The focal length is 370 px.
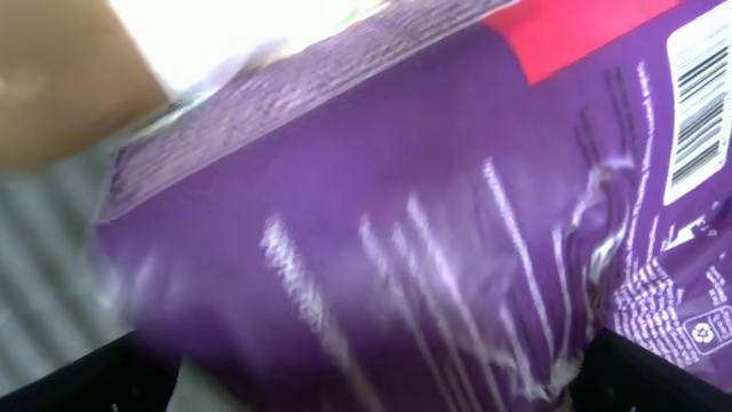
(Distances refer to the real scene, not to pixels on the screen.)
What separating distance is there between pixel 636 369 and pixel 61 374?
10.4cm

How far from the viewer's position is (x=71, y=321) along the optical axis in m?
0.114

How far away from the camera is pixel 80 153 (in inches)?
4.18

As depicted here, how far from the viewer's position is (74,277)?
0.367 ft

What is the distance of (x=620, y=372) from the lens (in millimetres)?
71

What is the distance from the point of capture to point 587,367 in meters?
0.080

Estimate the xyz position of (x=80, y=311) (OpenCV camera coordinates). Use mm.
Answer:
(-89, 32, 114)

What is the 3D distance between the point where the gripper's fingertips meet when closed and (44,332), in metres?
0.101

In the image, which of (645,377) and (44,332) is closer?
(645,377)

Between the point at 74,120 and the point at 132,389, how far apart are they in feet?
0.236

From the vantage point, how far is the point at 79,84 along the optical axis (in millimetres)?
94

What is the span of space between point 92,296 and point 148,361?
0.162 ft

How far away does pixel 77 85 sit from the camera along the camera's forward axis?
9.4 centimetres

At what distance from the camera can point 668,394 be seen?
0.061m

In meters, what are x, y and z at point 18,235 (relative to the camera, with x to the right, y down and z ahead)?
(-0.102, 0.008, 0.107)

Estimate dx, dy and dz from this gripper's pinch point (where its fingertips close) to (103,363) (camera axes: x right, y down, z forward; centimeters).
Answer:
(-4.9, -0.4, -2.5)

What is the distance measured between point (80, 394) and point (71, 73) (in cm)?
7.6

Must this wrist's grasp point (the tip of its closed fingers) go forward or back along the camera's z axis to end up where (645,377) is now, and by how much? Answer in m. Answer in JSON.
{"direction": "back", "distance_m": 0.029}

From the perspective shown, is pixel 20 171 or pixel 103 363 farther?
pixel 20 171

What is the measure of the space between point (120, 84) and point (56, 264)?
58mm

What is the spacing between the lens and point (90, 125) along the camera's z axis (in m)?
0.102

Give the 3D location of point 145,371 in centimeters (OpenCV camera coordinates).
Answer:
(-4.9, 3.6, 8.1)

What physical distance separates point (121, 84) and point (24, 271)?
0.064 meters

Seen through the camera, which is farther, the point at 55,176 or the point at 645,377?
the point at 55,176
